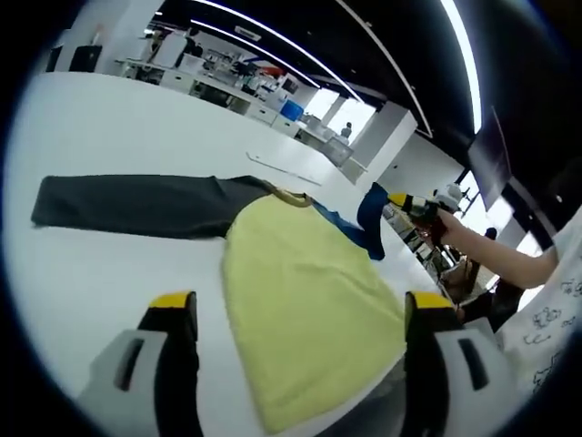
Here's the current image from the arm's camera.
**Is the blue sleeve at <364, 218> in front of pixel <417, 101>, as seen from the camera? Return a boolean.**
True

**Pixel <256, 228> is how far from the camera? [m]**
Approximately 0.298 m

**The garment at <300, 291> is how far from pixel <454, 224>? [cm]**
Approximately 37.4 cm

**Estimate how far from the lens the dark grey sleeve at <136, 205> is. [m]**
Approximately 0.182 m

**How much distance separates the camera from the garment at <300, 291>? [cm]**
Approximately 24.9 cm

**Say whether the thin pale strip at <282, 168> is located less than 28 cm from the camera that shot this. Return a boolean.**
False

